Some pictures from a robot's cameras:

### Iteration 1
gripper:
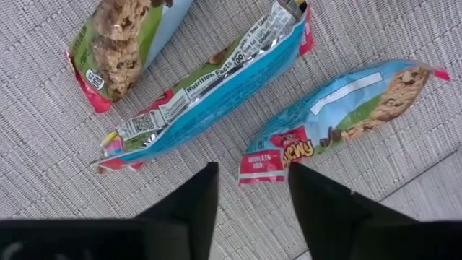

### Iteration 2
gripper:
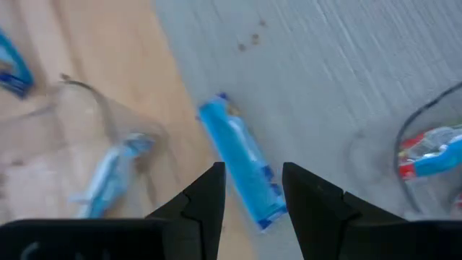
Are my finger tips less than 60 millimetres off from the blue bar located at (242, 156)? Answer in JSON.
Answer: {"estimate": false}
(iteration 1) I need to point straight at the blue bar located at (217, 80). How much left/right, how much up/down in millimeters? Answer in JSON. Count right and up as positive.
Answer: {"right_mm": -18, "up_mm": 38}
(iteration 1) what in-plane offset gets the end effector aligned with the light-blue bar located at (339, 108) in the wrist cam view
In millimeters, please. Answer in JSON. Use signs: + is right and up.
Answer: {"right_mm": 55, "up_mm": 18}
